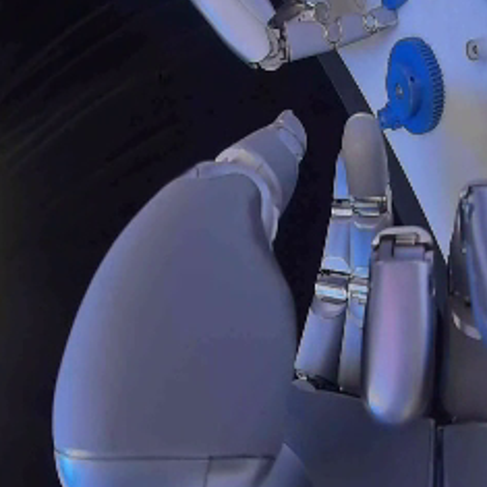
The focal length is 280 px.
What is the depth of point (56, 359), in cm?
58.9
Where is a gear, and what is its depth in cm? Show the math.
Location: (413, 86)
Edges: (406, 130), (424, 43)
Size in pixels = √((424 - 406)² + (130 - 43)²) = 89 px
Physical size ≈ 5.8 cm
Depth = focal length × physical size / size in pixels = 280 × 5.8 / 89 = 18.2 cm
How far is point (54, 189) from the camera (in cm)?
79.1
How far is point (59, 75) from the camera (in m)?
0.97
